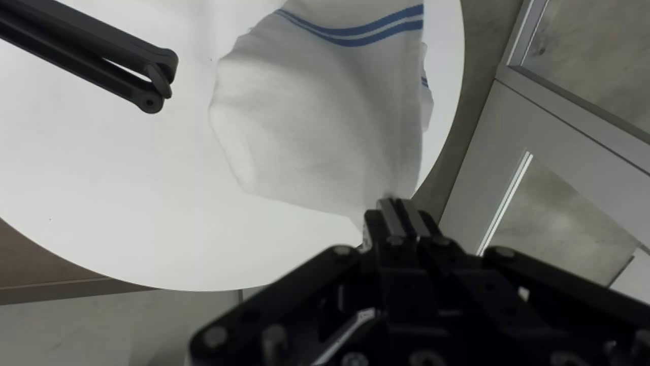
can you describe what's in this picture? a black gripper is at the edge of a round white table with a white, blue-striped cloth on it, and another black arm-like part reaches in from the upper left.
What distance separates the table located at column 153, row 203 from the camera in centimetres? 72.3 cm.
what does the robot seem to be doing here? handling a cloth
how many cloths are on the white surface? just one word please one
